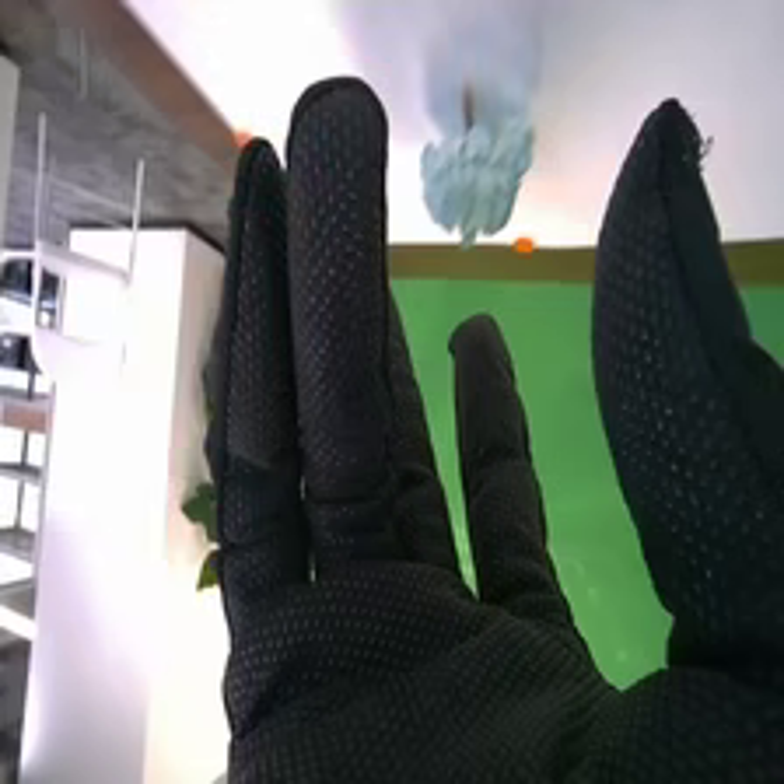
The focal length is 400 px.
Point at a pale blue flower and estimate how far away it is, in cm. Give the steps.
Pixel: (474, 173)
Opposite edges: (421, 180), (519, 180)
Apparent size = 519 - 421 = 98 px
Actual size ≈ 3.7 cm
Distance from the camera = focal length * actual size / apparent size = 400 * 3.7 / 98 = 15.1 cm
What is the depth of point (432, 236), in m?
0.261
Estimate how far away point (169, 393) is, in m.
2.569
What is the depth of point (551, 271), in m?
0.273
